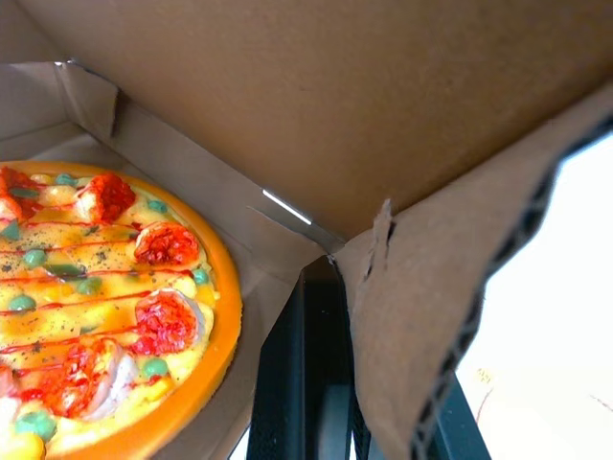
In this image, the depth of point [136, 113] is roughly 19.9 centimetres.
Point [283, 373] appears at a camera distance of 6.2 centimetres.
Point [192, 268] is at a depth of 17.9 centimetres.
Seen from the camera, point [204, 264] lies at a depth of 18.4 centimetres.
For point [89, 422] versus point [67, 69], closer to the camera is point [89, 422].
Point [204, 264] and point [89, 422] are 7.8 centimetres apart.
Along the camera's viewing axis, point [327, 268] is 8.0 centimetres out.
